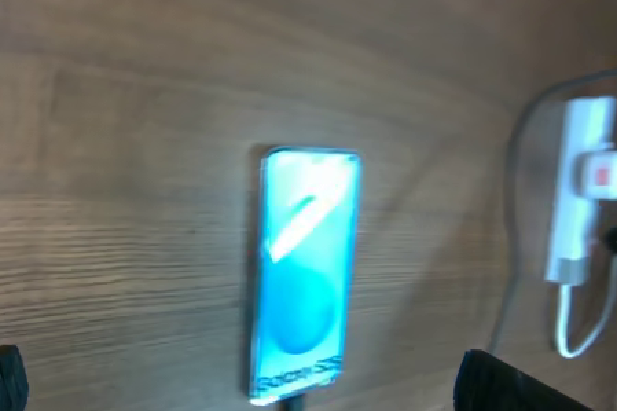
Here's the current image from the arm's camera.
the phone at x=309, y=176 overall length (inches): 5.7
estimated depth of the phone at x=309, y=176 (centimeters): 24.7
